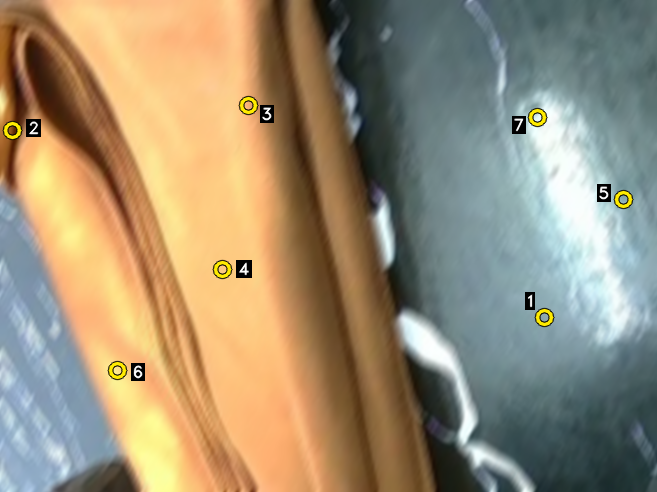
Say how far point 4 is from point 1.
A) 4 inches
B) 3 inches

A

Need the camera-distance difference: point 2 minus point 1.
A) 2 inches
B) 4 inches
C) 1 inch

B

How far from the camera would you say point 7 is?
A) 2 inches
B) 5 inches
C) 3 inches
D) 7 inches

D

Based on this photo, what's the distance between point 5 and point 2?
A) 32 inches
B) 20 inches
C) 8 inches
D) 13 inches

C

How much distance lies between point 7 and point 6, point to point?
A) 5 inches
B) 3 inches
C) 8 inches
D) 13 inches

C

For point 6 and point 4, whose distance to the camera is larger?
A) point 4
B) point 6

B

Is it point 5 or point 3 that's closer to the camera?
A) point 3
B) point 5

B

